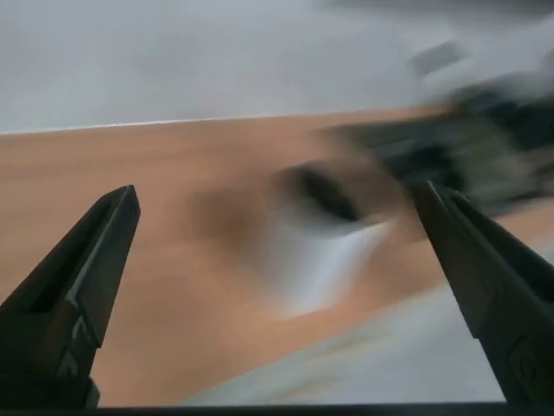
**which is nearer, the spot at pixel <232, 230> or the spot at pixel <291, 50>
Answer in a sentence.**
Comparing the spot at pixel <232, 230> and the spot at pixel <291, 50>, the smaller distance from the camera belongs to the spot at pixel <232, 230>.

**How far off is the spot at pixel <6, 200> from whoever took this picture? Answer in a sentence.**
From the lens, the spot at pixel <6, 200> is about 22.0 inches away.

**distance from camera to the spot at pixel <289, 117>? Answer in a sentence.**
From the lens, the spot at pixel <289, 117> is about 39.9 inches away.

